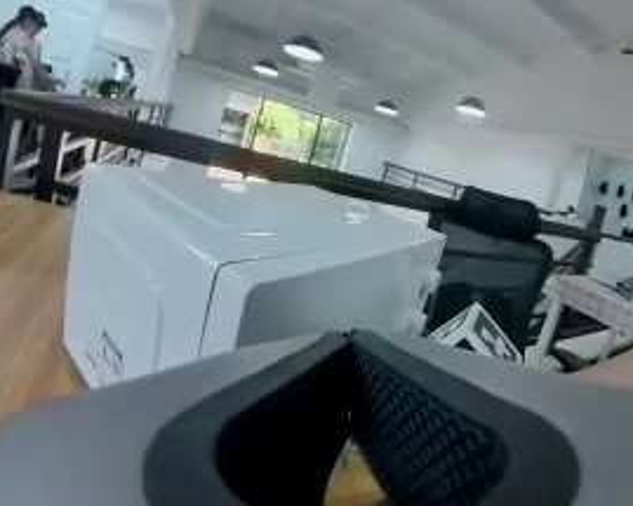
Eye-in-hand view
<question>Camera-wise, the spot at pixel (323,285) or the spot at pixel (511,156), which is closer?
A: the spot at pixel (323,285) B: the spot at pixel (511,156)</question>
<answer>A</answer>
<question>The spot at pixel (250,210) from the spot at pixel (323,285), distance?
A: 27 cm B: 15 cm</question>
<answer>B</answer>
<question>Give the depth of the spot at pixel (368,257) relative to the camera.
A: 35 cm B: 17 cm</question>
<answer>A</answer>
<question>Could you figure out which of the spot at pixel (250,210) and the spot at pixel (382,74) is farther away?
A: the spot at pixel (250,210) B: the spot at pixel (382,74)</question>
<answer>B</answer>
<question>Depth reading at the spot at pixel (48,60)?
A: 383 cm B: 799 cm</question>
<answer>A</answer>
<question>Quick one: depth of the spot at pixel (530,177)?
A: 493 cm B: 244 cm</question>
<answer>A</answer>
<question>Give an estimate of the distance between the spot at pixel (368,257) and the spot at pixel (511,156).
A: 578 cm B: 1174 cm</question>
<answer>A</answer>
